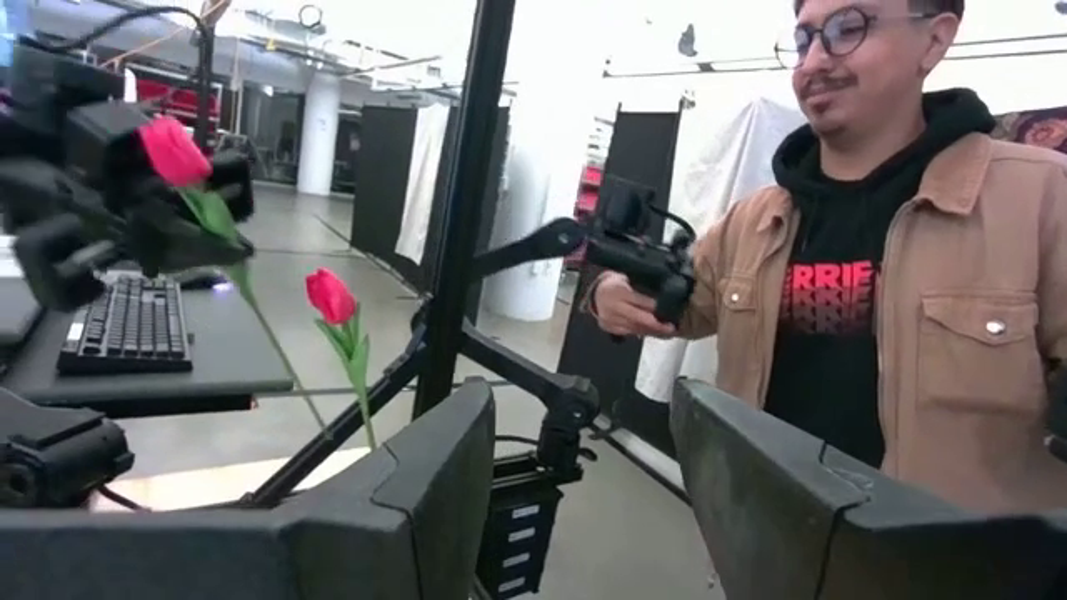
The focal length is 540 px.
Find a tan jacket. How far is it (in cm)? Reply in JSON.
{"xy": [972, 284], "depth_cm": 51.0}
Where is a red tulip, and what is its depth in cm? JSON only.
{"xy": [330, 299], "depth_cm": 51.5}
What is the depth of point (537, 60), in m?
4.297
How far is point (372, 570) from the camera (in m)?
0.047
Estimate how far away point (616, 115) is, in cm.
307.6
